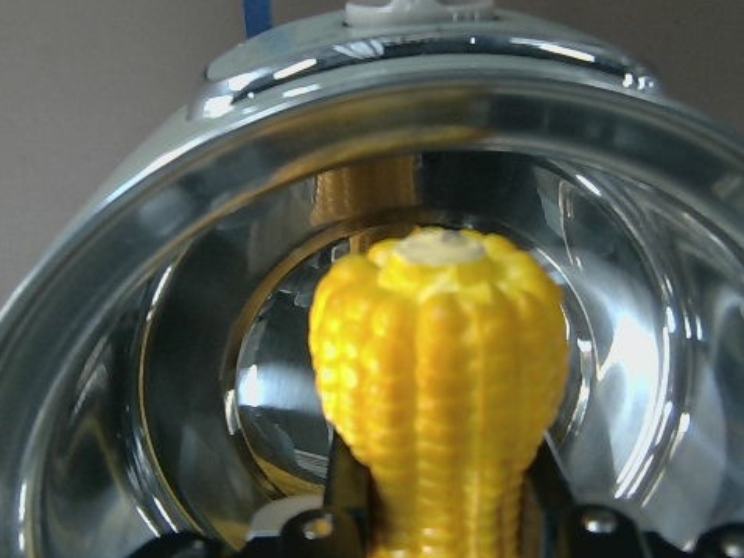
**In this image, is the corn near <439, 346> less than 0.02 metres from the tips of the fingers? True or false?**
false

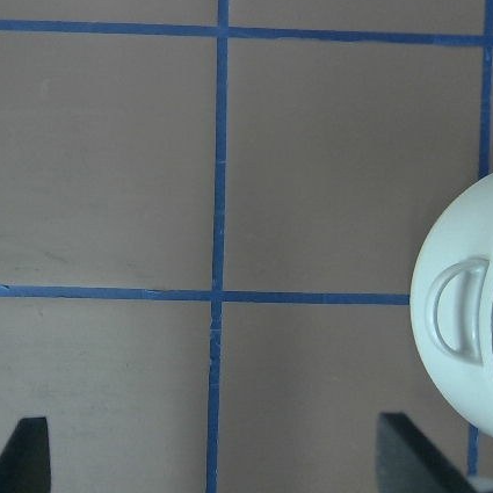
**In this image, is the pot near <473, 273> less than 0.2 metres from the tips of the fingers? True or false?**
false

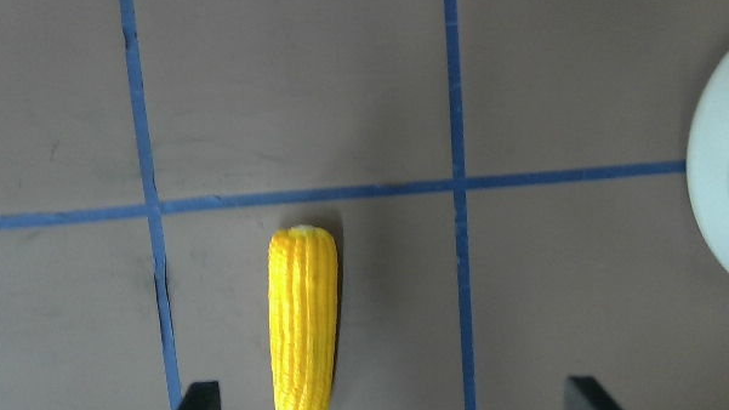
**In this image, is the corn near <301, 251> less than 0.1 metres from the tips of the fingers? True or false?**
false

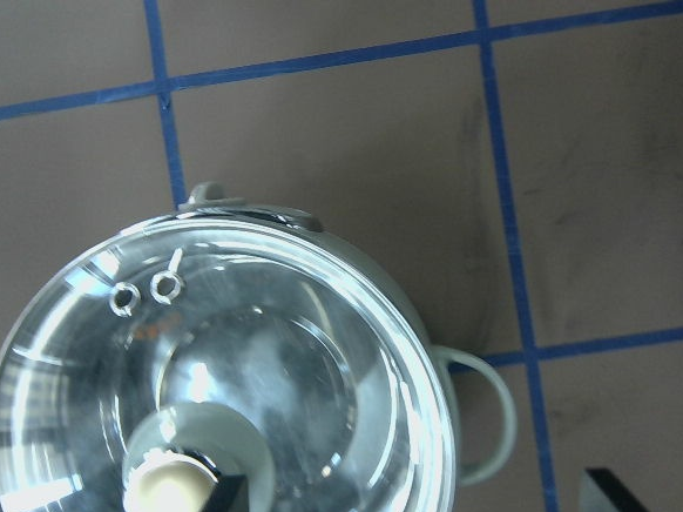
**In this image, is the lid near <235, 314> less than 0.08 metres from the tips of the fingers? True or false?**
false

